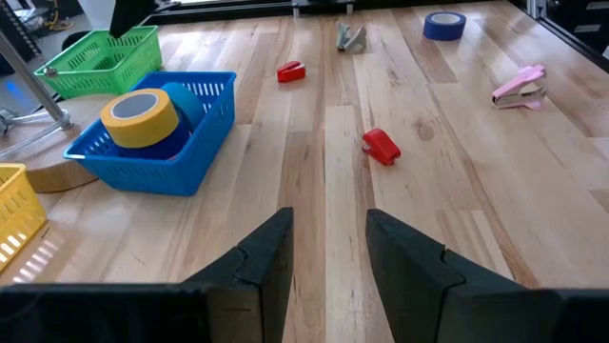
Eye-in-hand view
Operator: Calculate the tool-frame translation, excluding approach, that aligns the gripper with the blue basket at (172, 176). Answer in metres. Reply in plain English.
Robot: To center the blue basket at (172, 176) on the tool axis, the gripper moves 0.131 metres to the left and 0.039 metres down.
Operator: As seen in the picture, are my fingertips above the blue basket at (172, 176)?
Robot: No.
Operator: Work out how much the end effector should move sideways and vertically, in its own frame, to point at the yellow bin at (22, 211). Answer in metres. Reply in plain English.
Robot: To line the gripper up with the yellow bin at (22, 211) in its own frame, it should move 0.254 metres to the left and 0.062 metres down.
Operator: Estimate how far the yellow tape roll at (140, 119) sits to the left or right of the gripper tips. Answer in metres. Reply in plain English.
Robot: The side-to-side move that centers the gripper on the yellow tape roll at (140, 119) is 0.157 metres to the left.
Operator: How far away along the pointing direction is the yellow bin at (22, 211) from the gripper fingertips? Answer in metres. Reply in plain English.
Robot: In the gripper's forward direction, the gap from the tips to the yellow bin at (22, 211) measures 0.138 metres.
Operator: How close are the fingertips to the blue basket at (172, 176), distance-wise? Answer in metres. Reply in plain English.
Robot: Right now, the blue basket at (172, 176) is 0.211 metres from the gripper tips.
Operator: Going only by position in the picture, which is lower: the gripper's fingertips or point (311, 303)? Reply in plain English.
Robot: Point (311, 303) is lower in the picture.
